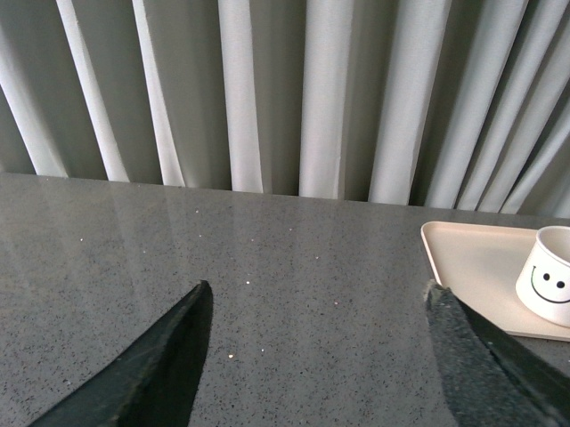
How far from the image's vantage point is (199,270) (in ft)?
1.585

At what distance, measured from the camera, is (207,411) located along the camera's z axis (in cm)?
31.8

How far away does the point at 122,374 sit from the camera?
0.213 feet

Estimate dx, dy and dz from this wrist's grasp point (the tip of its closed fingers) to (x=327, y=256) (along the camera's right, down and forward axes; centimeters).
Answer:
(5.4, 3.4, 41.5)

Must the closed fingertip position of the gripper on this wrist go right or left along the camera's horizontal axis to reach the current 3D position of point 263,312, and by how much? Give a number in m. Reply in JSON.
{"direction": "left", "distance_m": 0.034}

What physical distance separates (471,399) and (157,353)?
67mm

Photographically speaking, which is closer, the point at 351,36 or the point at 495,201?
the point at 351,36

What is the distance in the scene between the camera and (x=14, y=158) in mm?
730

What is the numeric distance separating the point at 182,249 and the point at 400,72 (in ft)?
1.379

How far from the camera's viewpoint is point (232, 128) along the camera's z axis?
24.15 inches

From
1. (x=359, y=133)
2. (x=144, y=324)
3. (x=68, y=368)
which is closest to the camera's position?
(x=68, y=368)

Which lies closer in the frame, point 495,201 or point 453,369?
point 453,369

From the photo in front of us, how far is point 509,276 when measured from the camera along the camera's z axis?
0.487m

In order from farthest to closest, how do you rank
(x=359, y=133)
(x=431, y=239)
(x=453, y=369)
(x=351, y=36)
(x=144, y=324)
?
1. (x=359, y=133)
2. (x=431, y=239)
3. (x=351, y=36)
4. (x=144, y=324)
5. (x=453, y=369)

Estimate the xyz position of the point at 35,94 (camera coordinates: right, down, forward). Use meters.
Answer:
(-0.446, -0.223, 0.631)

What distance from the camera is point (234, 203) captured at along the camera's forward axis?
64.8 centimetres

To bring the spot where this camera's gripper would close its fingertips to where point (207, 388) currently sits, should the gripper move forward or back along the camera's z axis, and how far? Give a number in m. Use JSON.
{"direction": "forward", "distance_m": 0.235}

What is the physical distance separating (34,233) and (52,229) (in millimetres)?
26

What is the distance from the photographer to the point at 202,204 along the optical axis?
2.108 feet

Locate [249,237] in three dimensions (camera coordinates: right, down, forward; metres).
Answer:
(-0.053, 0.030, 0.553)

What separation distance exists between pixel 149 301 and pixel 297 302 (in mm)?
182

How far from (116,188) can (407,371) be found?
59.7 cm

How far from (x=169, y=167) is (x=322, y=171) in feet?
0.947

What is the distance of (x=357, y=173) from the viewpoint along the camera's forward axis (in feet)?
2.187

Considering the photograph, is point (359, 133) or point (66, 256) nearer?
point (66, 256)

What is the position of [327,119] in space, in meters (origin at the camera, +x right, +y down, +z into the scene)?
(0.070, -0.161, 0.577)

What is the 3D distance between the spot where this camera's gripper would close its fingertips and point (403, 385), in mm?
302
